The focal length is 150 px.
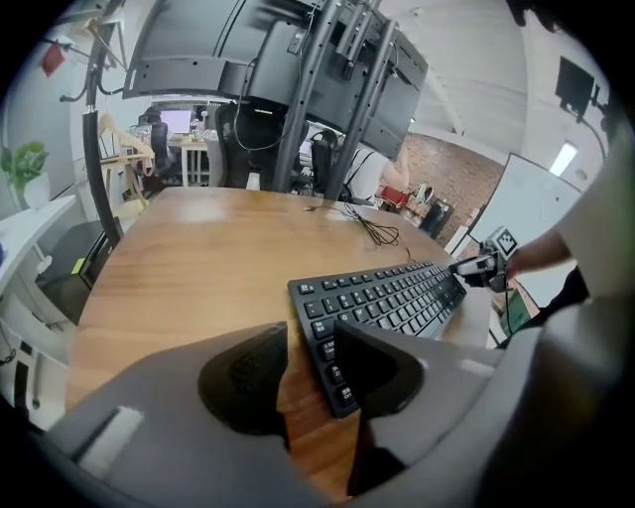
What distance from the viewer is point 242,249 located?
208mm

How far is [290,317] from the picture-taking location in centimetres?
15.3

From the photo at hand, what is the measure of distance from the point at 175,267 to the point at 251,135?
918 millimetres

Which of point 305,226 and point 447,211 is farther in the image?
point 447,211

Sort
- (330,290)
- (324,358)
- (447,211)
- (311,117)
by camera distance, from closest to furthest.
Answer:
(324,358) < (330,290) < (311,117) < (447,211)

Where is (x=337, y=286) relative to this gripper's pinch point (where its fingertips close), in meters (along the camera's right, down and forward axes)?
(0.017, -0.018, 0.044)

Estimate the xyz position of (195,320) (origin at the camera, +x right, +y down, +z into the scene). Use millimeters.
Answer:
(-112, 64, 113)

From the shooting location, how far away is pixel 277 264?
0.678 ft

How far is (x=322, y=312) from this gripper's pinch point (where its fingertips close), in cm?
1.8

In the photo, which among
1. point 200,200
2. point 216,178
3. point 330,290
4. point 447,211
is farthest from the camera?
point 447,211

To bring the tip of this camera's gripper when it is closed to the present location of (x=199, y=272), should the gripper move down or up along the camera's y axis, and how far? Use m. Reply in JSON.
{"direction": "up", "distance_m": 0.030}

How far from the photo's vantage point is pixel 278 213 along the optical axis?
324 mm

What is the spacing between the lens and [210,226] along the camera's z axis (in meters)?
0.223

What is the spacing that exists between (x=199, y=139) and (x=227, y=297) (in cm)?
263.7

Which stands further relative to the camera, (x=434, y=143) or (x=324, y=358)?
(x=434, y=143)

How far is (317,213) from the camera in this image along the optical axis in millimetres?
389

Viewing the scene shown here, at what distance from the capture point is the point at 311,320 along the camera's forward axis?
4.92 inches

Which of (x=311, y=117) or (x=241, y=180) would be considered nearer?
(x=311, y=117)

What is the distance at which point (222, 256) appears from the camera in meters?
0.186

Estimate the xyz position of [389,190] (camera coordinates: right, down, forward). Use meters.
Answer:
(1.966, -1.659, 3.522)

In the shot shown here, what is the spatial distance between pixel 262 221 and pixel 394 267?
0.818 feet

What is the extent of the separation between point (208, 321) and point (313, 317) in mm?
100

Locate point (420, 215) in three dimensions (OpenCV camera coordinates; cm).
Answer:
(251.2, -88.8, 307.7)

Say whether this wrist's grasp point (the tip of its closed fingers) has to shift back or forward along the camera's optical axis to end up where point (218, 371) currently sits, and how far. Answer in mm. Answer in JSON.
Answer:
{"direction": "back", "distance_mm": 69}

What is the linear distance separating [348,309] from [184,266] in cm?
19.6

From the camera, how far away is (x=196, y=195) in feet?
0.947

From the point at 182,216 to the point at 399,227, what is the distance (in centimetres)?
66.8
